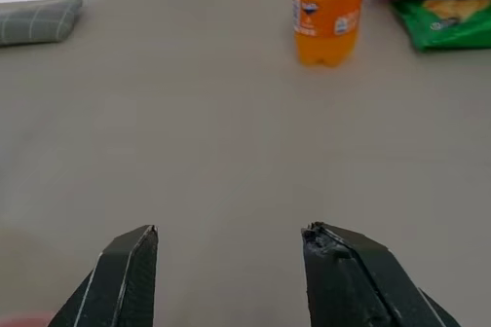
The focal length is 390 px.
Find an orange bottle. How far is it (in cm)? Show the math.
Location: (327, 0)
Edges: (294, 20), (358, 20)
Size in the image = 358 - 294 = 64 px
Physical size: about 5.8 cm
Distance = focal length * physical size / size in the image = 390 * 5.8 / 64 = 35.3 cm
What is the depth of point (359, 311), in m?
0.06
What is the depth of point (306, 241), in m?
0.10
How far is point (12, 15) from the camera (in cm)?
57.9
